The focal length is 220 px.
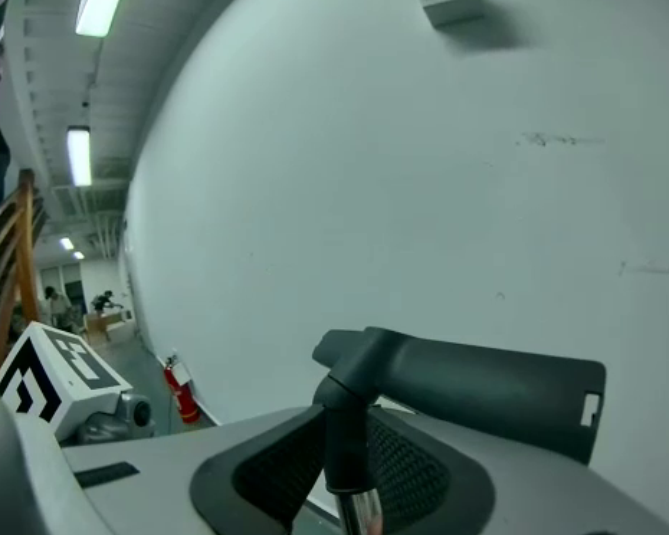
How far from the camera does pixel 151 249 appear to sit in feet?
4.03

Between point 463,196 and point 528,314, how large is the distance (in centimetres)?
16.7

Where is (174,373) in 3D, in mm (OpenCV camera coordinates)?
(-953, 593, 1026)

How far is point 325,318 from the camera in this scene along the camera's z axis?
1.312 feet

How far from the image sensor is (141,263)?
1503mm

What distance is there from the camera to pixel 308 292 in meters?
0.42

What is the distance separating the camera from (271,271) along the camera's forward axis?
0.49 metres

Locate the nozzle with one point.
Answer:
[488,384]

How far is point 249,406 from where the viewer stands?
2.110 ft

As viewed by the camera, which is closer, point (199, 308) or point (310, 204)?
point (310, 204)

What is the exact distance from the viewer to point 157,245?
3.670ft

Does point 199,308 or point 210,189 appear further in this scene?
point 199,308

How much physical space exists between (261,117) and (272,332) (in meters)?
0.53

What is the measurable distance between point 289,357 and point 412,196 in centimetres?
42.0

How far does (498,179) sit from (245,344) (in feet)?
2.24

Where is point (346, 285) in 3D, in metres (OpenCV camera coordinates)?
(0.019, 0.030, 0.367)

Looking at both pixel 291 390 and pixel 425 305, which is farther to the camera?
pixel 291 390

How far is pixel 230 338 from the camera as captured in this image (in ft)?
2.11
